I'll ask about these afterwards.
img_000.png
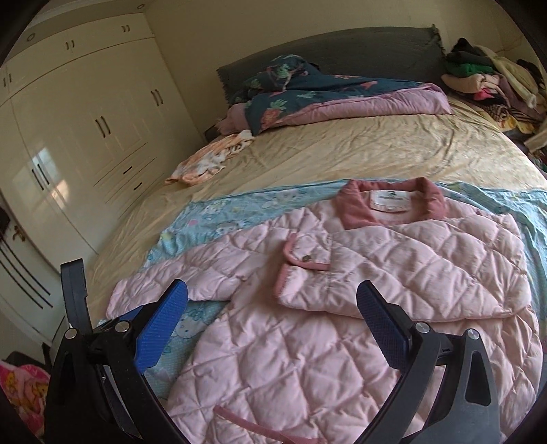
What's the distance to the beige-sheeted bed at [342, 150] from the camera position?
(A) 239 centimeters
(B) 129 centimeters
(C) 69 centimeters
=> C
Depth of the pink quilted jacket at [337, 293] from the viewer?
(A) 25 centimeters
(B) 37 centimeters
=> A
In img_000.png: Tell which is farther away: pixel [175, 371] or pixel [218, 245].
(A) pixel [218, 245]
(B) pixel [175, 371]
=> A
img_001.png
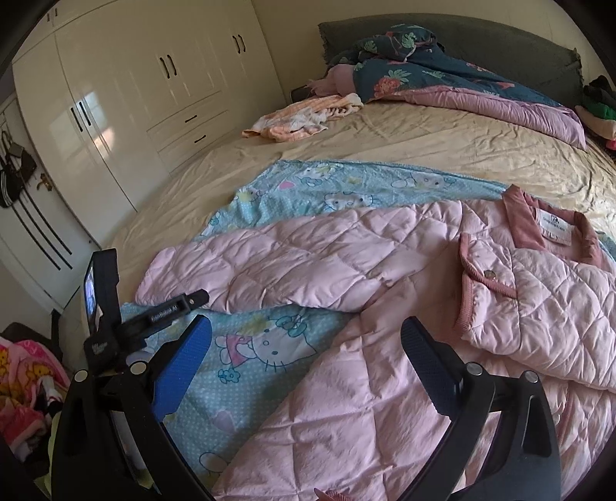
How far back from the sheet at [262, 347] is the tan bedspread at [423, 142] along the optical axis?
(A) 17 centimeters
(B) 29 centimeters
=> B
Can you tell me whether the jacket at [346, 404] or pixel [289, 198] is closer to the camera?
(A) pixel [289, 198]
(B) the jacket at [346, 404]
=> B
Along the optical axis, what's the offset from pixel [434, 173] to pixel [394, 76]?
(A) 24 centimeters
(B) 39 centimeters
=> B
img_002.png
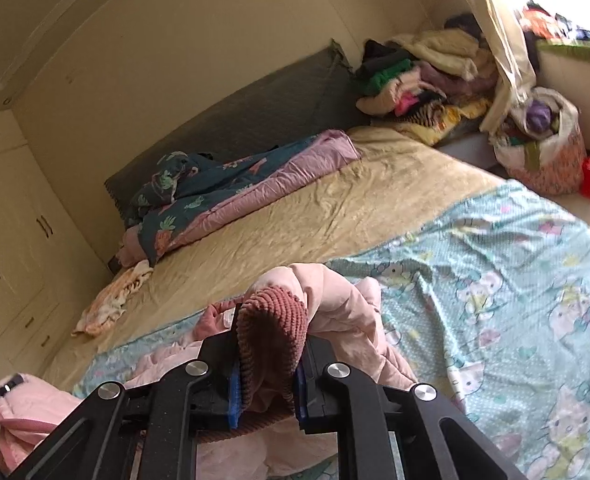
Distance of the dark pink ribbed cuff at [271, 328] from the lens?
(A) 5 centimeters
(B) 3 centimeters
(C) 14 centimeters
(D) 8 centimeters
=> D
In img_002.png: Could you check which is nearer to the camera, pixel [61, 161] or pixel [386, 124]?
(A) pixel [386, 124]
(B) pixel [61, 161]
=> A
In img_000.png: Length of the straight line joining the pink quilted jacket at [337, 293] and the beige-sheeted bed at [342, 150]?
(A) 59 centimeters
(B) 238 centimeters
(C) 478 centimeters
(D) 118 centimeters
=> A
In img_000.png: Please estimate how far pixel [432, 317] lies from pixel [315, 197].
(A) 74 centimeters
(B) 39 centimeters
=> B
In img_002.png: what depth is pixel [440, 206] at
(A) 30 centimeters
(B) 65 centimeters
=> B
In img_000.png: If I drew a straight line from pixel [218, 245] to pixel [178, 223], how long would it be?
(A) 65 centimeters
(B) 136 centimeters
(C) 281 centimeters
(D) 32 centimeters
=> D
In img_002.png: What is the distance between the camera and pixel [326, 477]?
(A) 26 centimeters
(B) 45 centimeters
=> A
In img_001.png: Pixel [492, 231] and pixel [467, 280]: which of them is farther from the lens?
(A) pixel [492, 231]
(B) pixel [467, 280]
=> A
